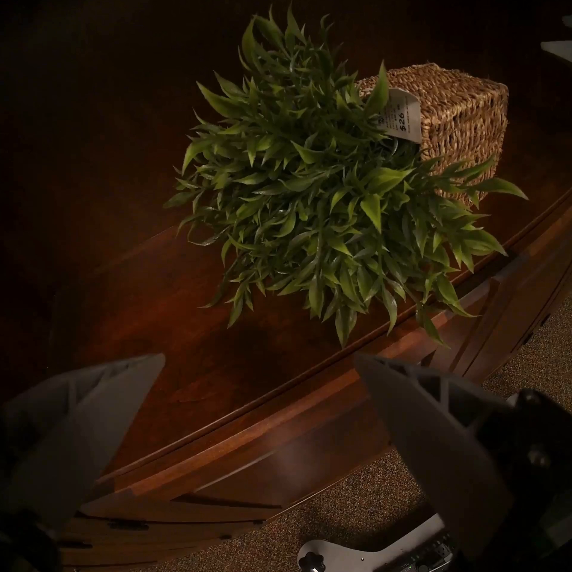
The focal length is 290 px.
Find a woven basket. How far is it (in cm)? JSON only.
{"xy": [464, 107], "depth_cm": 19.3}
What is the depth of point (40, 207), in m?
0.319
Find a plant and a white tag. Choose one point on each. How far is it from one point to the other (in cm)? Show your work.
Plant: at (368, 208), depth ≈ 17.0 cm
White tag: at (400, 118), depth ≈ 19.2 cm
Difference across the image ≈ 8.1 cm
Depth difference = 19.2 - 17.0 = 2.2 cm
Distance = √(difference across the image² + depth difference²) = √(8.1² + 2.2²) = 8.4 cm
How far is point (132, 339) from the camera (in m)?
0.293
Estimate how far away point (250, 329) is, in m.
0.263
